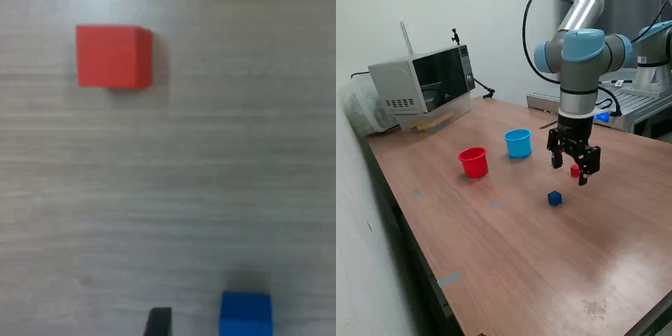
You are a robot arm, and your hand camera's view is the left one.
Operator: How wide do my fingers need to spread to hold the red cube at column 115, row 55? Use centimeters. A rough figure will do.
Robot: I'd say 3 centimeters.
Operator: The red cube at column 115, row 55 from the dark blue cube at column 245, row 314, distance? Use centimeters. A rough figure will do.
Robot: Somewhere around 13 centimeters.
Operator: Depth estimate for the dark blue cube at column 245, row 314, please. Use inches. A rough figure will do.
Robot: The camera is 8 inches from the dark blue cube at column 245, row 314.
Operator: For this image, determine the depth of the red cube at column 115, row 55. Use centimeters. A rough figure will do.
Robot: The depth is 18 centimeters.
